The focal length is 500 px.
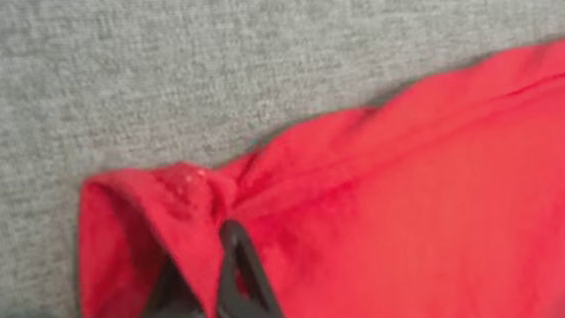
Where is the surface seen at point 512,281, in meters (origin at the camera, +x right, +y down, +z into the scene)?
(0.064, 0.035, 0.148)

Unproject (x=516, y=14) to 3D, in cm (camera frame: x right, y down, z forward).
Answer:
(6.3, -3.9, 15.3)

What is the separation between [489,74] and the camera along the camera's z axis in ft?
0.467

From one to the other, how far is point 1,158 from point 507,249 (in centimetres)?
13.3

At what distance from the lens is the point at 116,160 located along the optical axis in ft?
0.271

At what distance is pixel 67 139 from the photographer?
78 mm

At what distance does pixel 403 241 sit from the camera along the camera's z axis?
0.123 meters

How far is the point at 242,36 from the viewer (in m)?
0.099

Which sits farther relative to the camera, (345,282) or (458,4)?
(458,4)

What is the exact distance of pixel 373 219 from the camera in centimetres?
11.8

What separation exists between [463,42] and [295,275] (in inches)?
3.02

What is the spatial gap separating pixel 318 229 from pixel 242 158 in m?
0.024

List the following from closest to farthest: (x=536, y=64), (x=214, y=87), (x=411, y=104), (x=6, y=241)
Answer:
(x=6, y=241)
(x=214, y=87)
(x=411, y=104)
(x=536, y=64)

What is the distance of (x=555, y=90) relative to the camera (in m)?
0.164

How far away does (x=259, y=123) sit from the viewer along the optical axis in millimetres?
101

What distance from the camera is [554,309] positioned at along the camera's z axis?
0.159m

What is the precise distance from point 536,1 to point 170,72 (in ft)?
0.388

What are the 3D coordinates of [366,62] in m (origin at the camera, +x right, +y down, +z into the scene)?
(0.018, -0.021, 0.118)

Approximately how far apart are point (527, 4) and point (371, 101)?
0.221ft

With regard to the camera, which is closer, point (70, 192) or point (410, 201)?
point (70, 192)

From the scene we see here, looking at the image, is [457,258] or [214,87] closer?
[214,87]

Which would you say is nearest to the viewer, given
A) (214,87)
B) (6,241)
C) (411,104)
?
(6,241)
